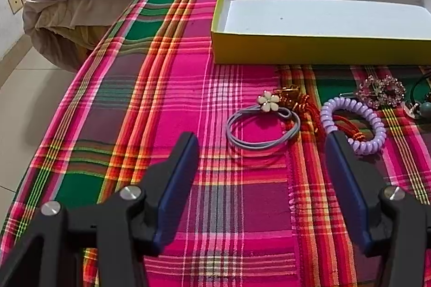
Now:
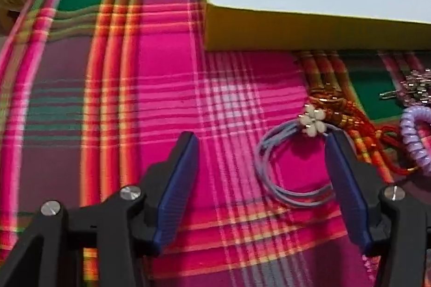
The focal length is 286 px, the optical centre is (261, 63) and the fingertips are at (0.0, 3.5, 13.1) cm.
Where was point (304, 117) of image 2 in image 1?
[261, 98]
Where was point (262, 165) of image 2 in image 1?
[229, 126]
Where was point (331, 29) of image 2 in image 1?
[306, 47]
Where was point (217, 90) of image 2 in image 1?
[215, 85]
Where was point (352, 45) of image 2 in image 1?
[328, 61]
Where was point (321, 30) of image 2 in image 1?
[298, 48]
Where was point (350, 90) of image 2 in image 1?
[313, 90]
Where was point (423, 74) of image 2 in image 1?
[382, 79]
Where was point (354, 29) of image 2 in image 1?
[328, 47]
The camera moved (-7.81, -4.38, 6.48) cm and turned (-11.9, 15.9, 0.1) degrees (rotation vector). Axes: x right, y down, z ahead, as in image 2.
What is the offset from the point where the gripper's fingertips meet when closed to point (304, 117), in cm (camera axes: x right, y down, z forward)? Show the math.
Match in image 1: (261, 98)
Lens distortion: small
With the camera's turn undone = (261, 98) rotated by (11.9, -15.9, -0.1) degrees = (179, 38)
Parallax in x = 179 - 304 = -125 px
Pixels from centre = 179 - 261 = -82 px
Depth = (focal length × move right - pixels from centre × move ahead) / parallax = (286 × (-7.81) - (-82) × 6.48) / (-125) = (-2233.66 - (-531.36)) / (-125) = -1702.3 / (-125) = 13.6 cm
Right of the camera = (x - centre x) × depth / focal length = (304 - 261) × 13.6 / 286 = 2.0 cm
Down from the camera = (y - centre y) × depth / focal length = (117 - 63) × 13.6 / 286 = 2.6 cm
Offset = (right, down, depth) - fingertips = (2.0, 2.6, 13.6) - (0.0, 3.5, 13.1) = (2.0, -0.9, 0.5) cm
Is that point where the fingertips would close? maybe
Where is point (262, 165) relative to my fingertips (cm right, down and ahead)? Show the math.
Match in image 1: (229, 126)
Lens distortion: small
With the camera's turn undone = (229, 126) rotated by (11.9, -15.9, -0.1) degrees = (145, 68)
Parallax in x = 145 - 262 = -117 px
Pixels from centre = 145 - 261 = -116 px
Depth = (focal length × move right - pixels from centre × move ahead) / parallax = (286 × (-7.81) - (-116) × 6.48) / (-117) = (-2233.66 - (-751.68)) / (-117) = -1481.98 / (-117) = 12.7 cm
Right of the camera ≈ 0.1 cm
Down from the camera ≈ 4.7 cm
Offset = (right, down, depth) - fingertips = (0.1, 4.7, 12.7) - (0.0, 3.5, 13.1) = (0.1, 1.2, -0.4) cm
Is that point where the fingertips would close? maybe
